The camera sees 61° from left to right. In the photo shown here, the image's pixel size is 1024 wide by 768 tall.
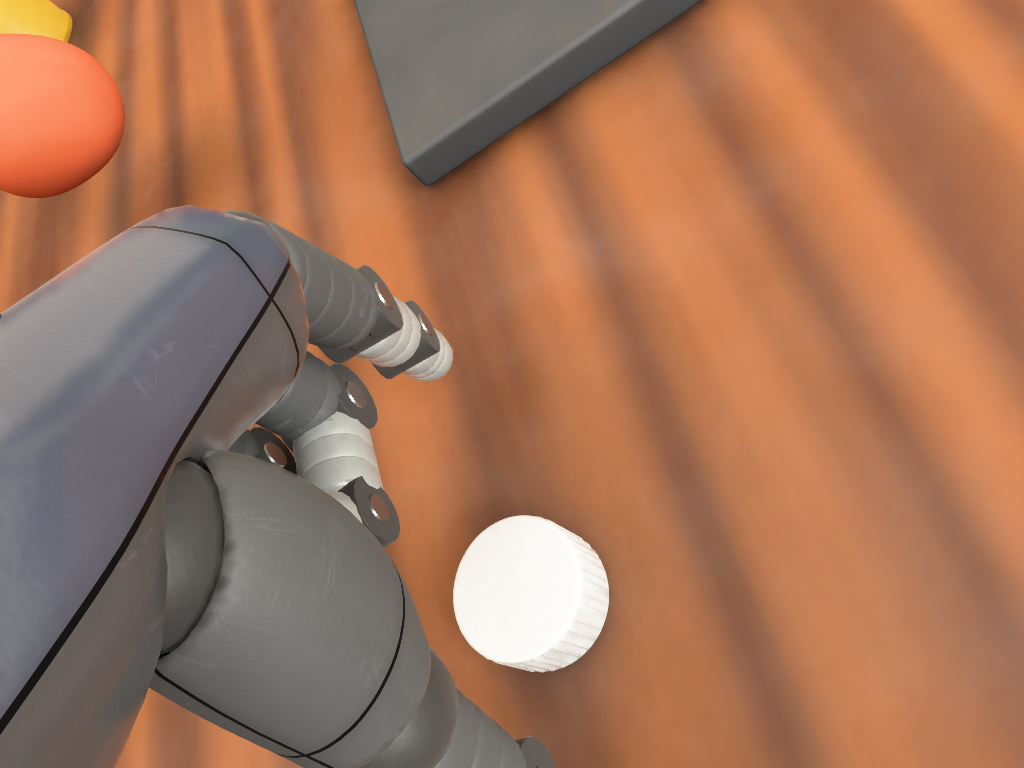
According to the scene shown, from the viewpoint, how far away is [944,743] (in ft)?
0.519

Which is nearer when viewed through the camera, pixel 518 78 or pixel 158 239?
pixel 158 239

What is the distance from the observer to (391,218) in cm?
29.2

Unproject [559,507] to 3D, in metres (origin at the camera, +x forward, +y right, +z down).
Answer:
(0.217, 0.012, 0.031)

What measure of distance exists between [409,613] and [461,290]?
0.160m

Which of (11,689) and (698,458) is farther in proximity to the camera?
(698,458)

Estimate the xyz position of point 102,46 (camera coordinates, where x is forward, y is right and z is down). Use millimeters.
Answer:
(467, -222, -183)

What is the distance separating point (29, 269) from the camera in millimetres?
410

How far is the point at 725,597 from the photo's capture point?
0.188 metres

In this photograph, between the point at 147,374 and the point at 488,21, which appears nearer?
the point at 147,374

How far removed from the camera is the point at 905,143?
0.208m

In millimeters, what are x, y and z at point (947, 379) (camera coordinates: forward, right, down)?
(182, 92, -1)

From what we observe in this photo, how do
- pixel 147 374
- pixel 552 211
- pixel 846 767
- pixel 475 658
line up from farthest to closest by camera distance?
pixel 552 211, pixel 475 658, pixel 846 767, pixel 147 374

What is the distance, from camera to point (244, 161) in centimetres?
35.2

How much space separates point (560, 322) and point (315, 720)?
15.1 centimetres

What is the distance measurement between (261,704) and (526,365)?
0.491 ft

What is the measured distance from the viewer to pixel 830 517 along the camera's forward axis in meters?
0.183

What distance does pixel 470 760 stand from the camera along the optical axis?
0.129 metres

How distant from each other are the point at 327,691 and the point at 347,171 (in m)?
0.244

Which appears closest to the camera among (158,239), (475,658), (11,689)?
(11,689)

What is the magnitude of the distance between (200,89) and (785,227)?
292 millimetres

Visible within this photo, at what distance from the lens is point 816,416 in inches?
7.61

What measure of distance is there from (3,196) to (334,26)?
225 mm
